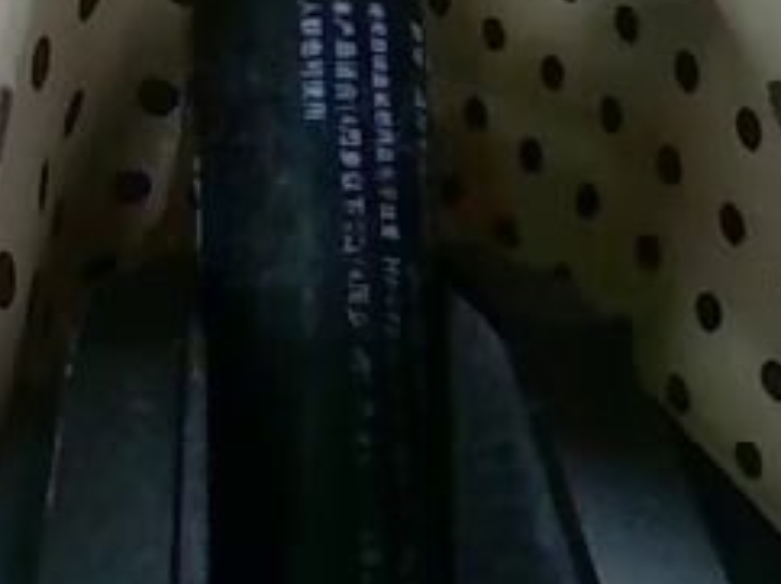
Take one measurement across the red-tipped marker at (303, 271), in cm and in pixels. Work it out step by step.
Real size ≈ 1.5 cm
Endpoints: (203, 272), (435, 270)
Size in pixels = √((435 - 203)² + (272 - 270)²) = 232 px
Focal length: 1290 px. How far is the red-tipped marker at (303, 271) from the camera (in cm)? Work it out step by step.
Depth = focal length · real size / size in pixels = 1290 · 1.5 / 232 = 8.3 cm
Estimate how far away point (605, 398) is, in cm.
7.1
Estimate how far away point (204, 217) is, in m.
0.088
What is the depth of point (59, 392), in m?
0.071
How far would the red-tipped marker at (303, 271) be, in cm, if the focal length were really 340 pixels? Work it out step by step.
Depth = focal length · real size / size in pixels = 340 · 1.5 / 232 = 2.2 cm
